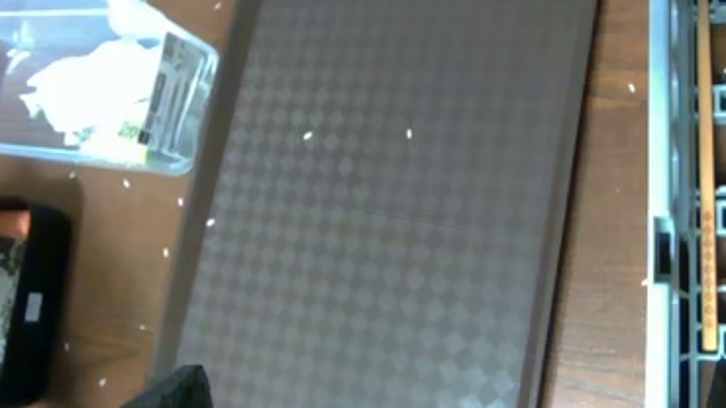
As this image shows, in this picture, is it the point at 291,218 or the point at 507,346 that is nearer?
the point at 507,346

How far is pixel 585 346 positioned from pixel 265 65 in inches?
12.91

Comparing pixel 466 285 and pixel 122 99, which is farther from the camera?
pixel 122 99

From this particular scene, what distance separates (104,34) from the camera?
1.993 feet

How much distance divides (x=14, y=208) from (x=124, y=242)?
0.372ft

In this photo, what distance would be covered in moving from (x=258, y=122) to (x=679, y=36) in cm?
32.5

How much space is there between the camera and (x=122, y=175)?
591mm

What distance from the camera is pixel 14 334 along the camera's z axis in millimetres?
565

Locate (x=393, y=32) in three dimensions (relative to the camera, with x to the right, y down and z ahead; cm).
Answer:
(2.4, -12.7, 46.8)

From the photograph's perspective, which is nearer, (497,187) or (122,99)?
(497,187)

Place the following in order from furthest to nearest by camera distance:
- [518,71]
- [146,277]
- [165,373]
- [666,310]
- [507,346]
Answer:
[146,277] > [165,373] > [518,71] > [507,346] > [666,310]

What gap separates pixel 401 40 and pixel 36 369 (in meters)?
0.410

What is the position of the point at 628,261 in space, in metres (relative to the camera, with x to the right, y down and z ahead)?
(0.156, 0.034, 0.357)

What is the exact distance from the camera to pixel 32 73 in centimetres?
68.4

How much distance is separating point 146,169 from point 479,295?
311 mm

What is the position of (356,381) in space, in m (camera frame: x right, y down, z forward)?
(-0.003, 0.118, 0.434)

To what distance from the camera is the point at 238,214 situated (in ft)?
1.678

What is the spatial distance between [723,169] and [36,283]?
0.540 m

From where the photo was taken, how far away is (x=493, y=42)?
1.394 feet

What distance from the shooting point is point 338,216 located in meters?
0.465

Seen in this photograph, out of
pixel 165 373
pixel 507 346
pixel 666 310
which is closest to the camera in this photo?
pixel 666 310

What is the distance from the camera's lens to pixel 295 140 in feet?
1.629

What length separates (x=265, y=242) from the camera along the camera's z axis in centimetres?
49.3
